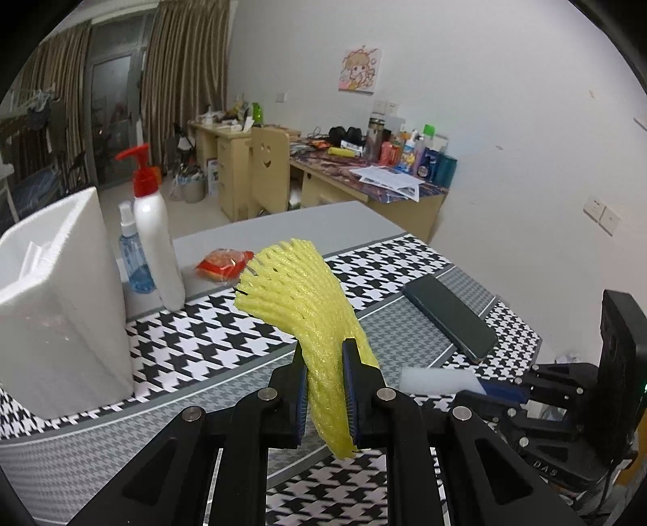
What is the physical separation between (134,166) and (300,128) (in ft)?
8.80

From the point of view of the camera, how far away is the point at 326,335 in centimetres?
10.8

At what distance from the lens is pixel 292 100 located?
63.11 inches

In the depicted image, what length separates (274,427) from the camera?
0.217 feet

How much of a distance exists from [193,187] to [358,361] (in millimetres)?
2463

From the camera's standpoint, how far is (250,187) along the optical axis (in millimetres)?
1271

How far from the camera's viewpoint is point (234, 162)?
1.49 meters

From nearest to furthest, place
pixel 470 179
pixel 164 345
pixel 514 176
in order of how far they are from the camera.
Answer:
pixel 164 345, pixel 514 176, pixel 470 179

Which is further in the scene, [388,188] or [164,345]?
[388,188]

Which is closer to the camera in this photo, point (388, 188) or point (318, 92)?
point (388, 188)

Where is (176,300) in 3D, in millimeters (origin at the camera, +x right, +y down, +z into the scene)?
(-183, 23, 266)

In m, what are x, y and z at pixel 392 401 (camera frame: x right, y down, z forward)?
(0.022, 0.040, 0.074)

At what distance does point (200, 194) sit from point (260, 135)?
145.4 cm

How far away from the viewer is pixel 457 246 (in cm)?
107.1

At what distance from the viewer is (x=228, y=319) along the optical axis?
28.0 centimetres

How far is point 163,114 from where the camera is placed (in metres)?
2.18

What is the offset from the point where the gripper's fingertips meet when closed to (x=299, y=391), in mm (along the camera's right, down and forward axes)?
(-9, 4, -49)

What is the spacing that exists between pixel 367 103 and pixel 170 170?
8.799 ft

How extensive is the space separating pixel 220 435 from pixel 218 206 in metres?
2.38

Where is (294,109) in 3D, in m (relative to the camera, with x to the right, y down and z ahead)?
(-0.246, -1.367, 1.633)

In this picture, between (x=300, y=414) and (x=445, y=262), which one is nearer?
(x=300, y=414)

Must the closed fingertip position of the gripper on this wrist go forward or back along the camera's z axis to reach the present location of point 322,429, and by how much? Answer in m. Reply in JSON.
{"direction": "back", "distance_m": 0.037}

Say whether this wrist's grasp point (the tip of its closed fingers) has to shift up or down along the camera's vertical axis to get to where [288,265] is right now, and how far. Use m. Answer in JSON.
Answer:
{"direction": "up", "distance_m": 0.043}

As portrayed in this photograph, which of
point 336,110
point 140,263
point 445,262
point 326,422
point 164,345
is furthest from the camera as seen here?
point 336,110

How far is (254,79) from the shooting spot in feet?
6.29

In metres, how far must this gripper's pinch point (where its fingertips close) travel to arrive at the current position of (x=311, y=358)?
0.03

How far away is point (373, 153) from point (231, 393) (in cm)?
116.1
